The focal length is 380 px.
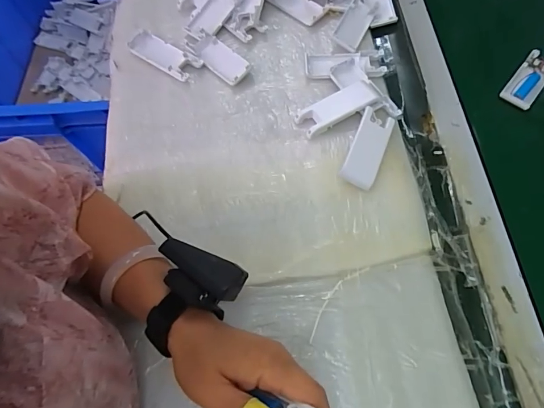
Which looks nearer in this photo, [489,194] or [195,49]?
[489,194]

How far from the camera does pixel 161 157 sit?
1.500 ft

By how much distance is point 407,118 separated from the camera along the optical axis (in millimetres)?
469

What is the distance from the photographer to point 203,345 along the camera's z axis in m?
0.278

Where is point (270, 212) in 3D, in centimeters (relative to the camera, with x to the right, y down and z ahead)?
(-0.2, 0.9, 41.9)

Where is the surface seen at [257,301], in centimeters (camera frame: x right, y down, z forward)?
(-1.4, 9.8, 38.2)

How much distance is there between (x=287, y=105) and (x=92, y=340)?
0.334 meters

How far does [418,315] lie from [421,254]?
6.4 centimetres

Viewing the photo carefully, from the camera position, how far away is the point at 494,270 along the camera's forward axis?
38.7 centimetres

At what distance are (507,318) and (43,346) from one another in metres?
0.397

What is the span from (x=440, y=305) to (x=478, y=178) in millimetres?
166

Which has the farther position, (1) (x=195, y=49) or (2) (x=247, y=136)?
(1) (x=195, y=49)

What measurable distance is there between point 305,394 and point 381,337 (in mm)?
135

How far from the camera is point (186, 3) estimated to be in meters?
0.553

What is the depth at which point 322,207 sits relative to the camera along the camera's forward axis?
41.9 cm

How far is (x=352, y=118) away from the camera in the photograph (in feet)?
1.519

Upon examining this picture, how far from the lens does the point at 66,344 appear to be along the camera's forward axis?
0.841 ft

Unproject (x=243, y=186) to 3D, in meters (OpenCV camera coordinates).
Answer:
(-0.032, -0.019, 0.429)

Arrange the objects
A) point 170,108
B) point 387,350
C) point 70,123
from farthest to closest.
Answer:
point 70,123 > point 170,108 > point 387,350

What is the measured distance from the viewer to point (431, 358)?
34.6 cm

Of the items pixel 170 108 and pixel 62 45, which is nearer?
pixel 170 108

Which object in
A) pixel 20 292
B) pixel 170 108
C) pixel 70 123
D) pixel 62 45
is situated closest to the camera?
pixel 20 292

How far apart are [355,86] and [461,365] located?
1.086ft
